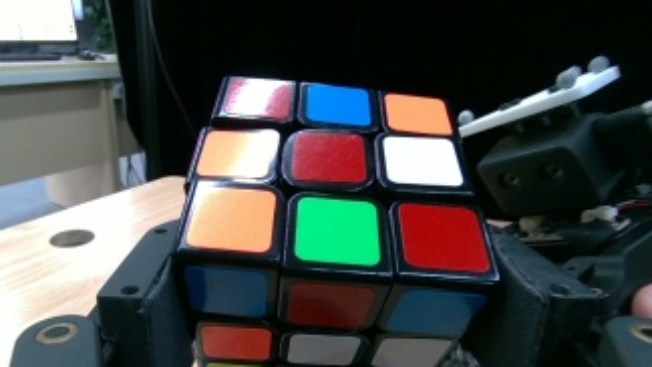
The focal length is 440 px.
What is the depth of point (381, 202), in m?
0.091
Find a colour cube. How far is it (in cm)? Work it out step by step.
Position in the image: (335, 267)
Endpoints: (182, 228), (489, 250)
Size in pixels = sqrt((489 - 182)^2 + (250 - 228)^2) = 308 px
Real size: about 5.9 cm
Distance = focal length * real size / size in pixels = 440 * 5.9 / 308 = 8.4 cm
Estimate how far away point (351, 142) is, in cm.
9.8
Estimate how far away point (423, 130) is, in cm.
10.5
